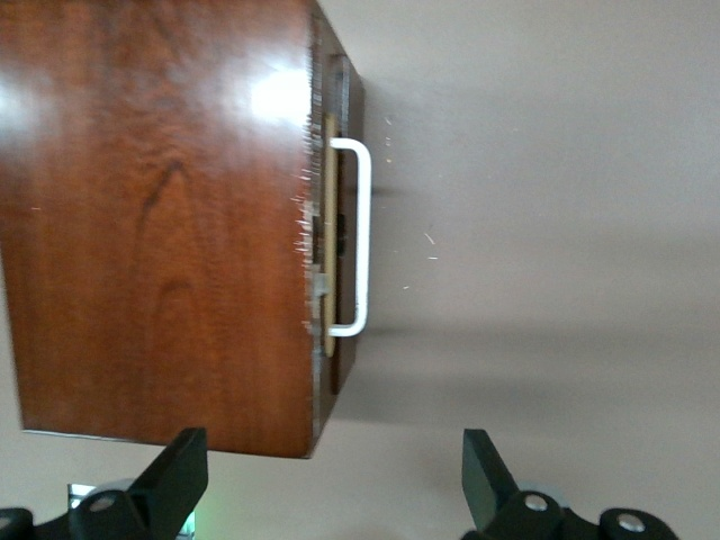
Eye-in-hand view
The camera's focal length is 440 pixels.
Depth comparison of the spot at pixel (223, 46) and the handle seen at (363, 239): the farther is the handle seen at (363, 239).
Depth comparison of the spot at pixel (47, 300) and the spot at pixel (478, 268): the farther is the spot at pixel (478, 268).
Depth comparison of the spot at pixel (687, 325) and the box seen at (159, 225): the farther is the spot at pixel (687, 325).
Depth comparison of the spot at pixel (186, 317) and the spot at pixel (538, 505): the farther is the spot at pixel (186, 317).
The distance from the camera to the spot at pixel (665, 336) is 493 millimeters.
